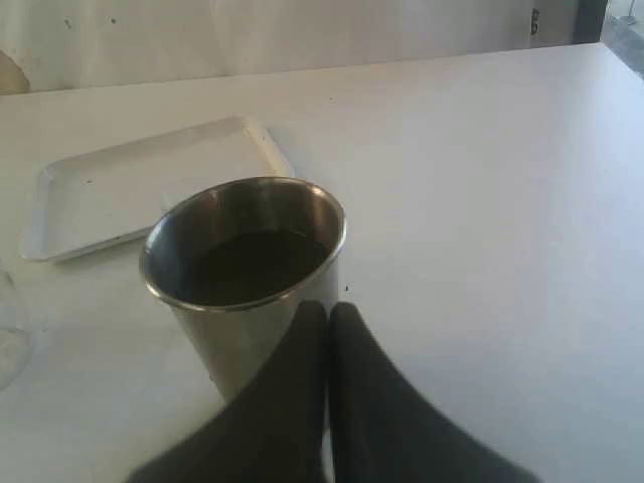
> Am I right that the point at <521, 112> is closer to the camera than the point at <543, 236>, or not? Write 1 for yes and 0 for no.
0
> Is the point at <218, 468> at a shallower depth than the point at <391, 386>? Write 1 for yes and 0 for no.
1
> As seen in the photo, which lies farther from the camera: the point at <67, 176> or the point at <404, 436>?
The point at <67, 176>.
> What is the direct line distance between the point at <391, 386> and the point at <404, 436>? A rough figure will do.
~14mm.
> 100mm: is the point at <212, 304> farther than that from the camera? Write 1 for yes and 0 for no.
1
